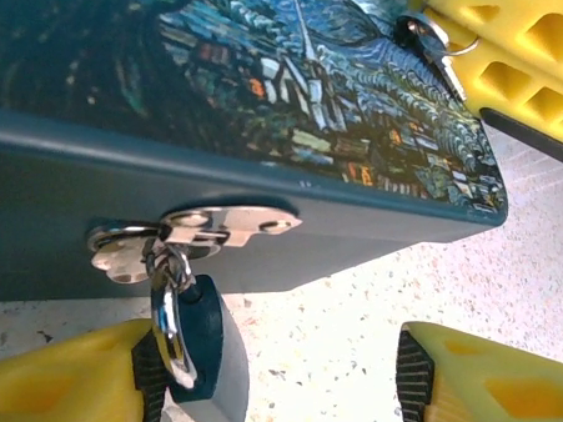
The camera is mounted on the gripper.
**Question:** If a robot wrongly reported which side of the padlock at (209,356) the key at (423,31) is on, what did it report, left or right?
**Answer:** left

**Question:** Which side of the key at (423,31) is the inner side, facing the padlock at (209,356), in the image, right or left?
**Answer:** left

